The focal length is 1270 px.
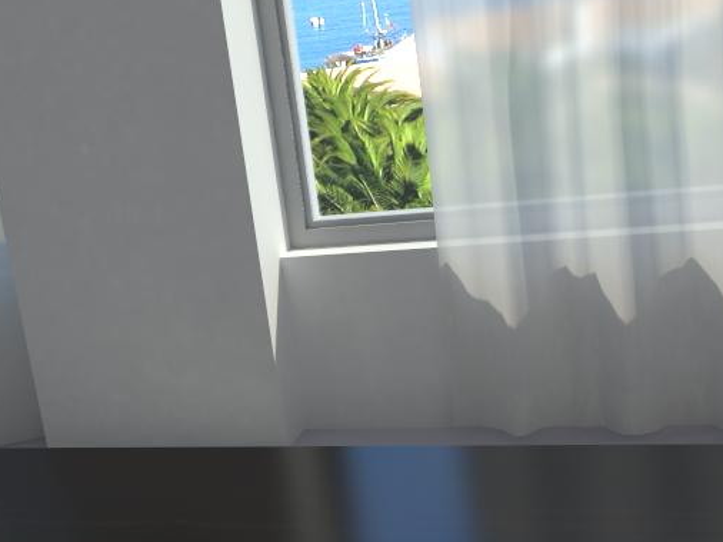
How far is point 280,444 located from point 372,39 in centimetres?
110

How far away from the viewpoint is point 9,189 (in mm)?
3444

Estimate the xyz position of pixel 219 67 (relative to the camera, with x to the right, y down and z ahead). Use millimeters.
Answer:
(-359, -510, 3196)

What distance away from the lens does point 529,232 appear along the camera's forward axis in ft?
10.4

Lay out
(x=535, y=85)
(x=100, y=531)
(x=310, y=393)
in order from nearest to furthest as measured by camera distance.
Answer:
(x=100, y=531) < (x=535, y=85) < (x=310, y=393)

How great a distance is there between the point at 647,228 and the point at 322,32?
0.99m

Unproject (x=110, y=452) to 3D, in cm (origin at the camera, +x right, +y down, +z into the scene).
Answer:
(-22, 16, 111)

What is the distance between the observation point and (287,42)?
3.41 metres

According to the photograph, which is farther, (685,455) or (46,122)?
(46,122)

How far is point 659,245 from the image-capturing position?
312 centimetres

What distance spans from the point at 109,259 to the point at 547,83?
1242 mm

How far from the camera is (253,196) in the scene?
3.29 metres

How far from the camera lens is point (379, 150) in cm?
343

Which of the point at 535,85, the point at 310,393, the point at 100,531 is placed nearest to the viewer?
the point at 100,531

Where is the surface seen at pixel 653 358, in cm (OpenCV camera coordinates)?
(71, 21, 317)

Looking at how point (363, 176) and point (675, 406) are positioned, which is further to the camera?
point (363, 176)

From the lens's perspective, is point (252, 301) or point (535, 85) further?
point (252, 301)

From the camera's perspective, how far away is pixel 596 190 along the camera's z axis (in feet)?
10.2

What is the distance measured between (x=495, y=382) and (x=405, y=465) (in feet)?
7.60

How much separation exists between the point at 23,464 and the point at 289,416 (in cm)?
236

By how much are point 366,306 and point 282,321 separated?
9.1 inches

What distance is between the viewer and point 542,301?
127 inches

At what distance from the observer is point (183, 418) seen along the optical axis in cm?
349
